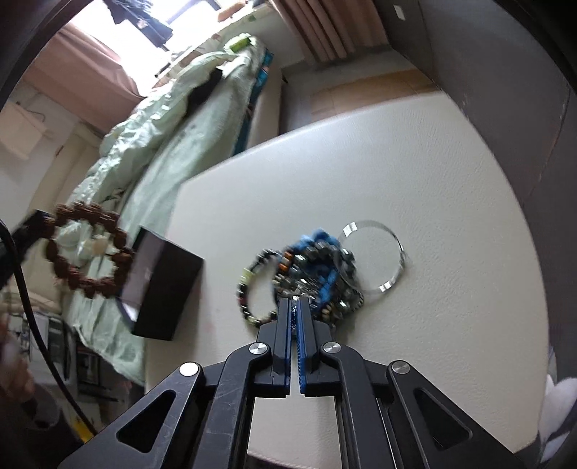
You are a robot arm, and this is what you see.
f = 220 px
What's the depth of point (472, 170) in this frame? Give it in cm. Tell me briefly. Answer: Roughly 13.3cm from the viewpoint.
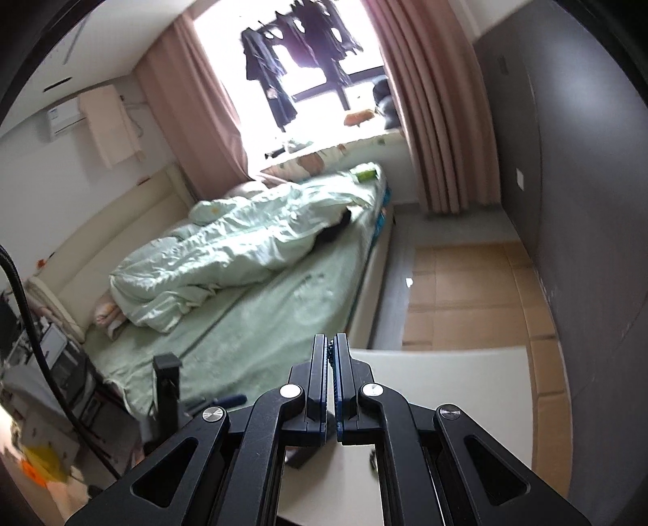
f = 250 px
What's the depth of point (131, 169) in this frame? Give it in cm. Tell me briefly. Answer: Roughly 168.4cm from the viewpoint.
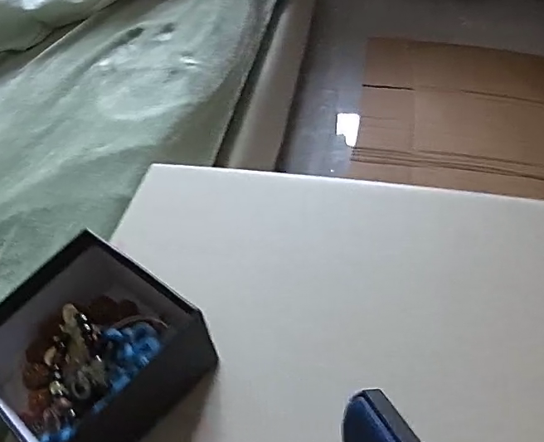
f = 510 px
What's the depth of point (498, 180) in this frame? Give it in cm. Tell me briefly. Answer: Roughly 95.2cm from the viewpoint.
